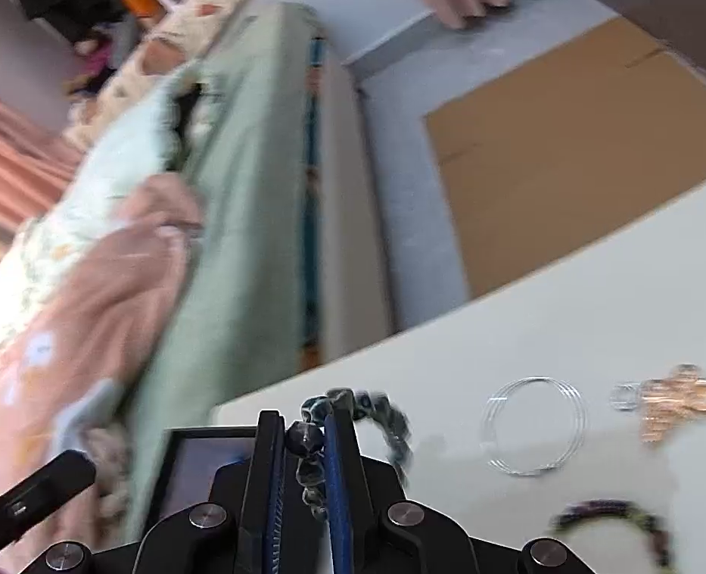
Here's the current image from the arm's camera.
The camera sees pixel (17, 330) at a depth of 97 centimetres.
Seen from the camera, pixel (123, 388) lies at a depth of 45 centimetres.
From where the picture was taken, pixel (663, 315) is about 20 centimetres away.
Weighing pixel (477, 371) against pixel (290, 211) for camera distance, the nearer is pixel (477, 371).
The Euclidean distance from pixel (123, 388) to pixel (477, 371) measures 38 centimetres.
